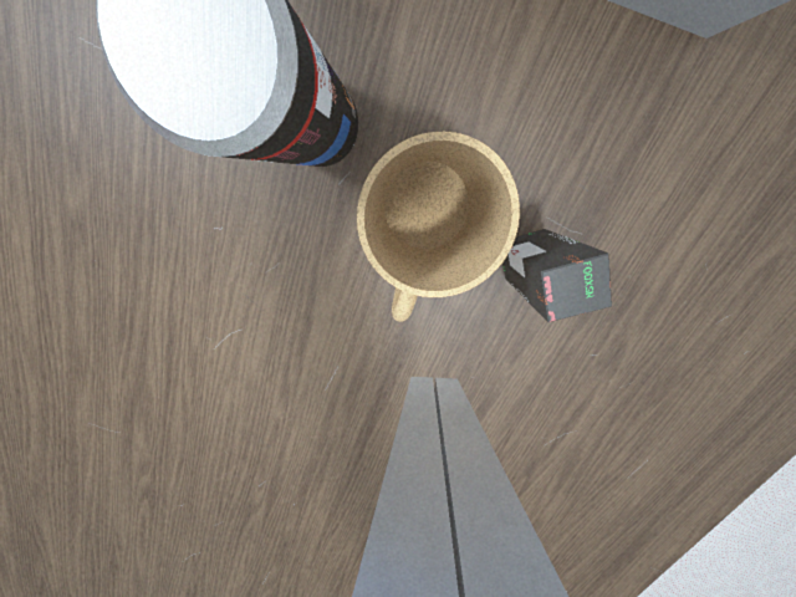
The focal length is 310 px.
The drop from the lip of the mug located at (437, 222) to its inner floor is 7.6 centimeters.
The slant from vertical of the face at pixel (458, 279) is 1 degree.
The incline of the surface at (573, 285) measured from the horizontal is 0 degrees.
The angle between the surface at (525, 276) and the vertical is 0 degrees.
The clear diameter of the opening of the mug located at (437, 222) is 7.0 centimeters.
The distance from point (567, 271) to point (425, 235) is 10.0 centimeters.
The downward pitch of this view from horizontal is 68 degrees.
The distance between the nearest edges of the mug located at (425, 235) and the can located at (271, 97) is 2.4 centimeters.
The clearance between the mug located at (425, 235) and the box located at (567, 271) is 2.1 centimeters.
